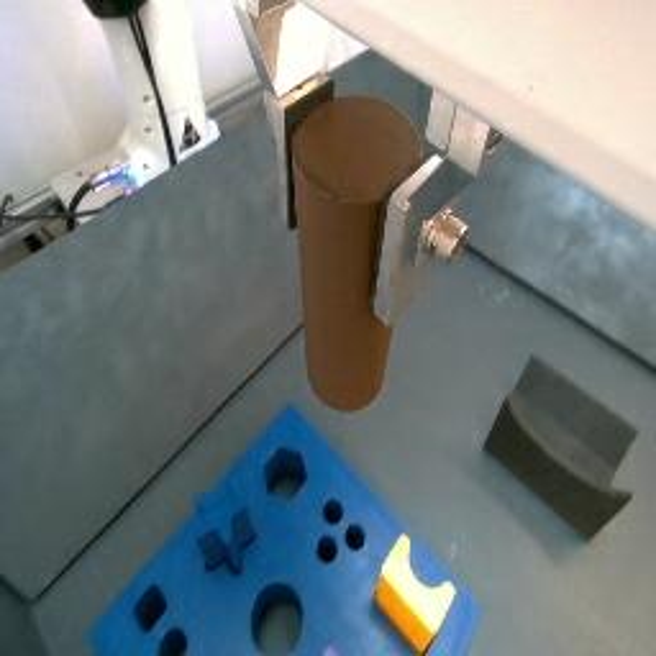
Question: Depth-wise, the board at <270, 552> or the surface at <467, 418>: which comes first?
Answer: The board at <270, 552> is the nearer one.

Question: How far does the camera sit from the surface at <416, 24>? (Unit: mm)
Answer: The camera is 79 millimeters from the surface at <416, 24>.

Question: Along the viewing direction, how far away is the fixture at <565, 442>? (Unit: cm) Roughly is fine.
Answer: Roughly 46 centimeters.

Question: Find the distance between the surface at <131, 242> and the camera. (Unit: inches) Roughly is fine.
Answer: Looks like 17 inches.

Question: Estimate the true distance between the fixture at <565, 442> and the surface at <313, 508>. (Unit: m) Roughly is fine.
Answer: About 0.30 meters, straight-line.

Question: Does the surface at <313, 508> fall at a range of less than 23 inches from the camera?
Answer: yes

